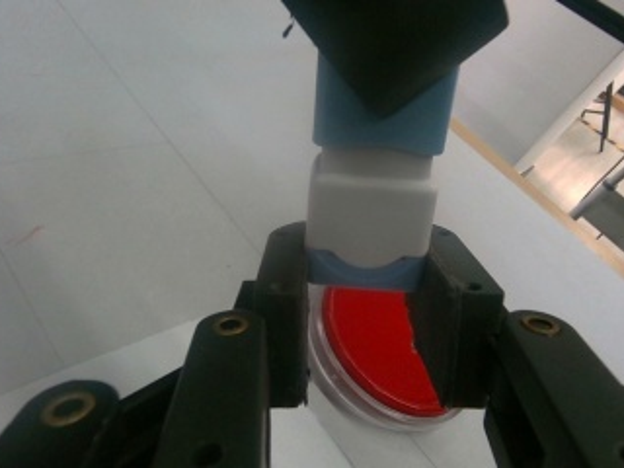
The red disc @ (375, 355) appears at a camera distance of 16.8 centimeters.
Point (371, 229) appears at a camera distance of 7.9 centimeters.
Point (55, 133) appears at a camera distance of 19.5 centimeters.
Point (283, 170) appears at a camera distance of 25.2 centimeters.
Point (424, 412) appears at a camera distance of 15.9 centimeters.
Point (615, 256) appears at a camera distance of 45.2 centimeters.
